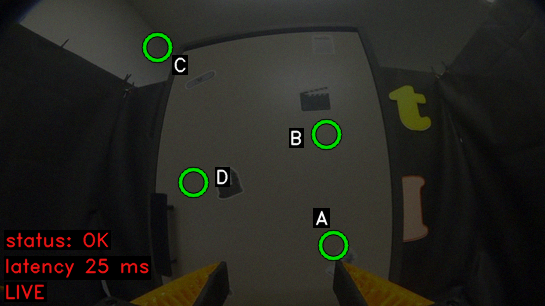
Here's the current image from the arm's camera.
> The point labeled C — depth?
2023 millimetres
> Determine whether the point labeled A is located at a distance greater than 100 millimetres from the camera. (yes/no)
yes
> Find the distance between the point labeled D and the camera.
317 millimetres
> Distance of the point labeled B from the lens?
298 millimetres
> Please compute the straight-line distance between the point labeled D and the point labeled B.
215 millimetres
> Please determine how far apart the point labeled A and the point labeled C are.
2795 millimetres
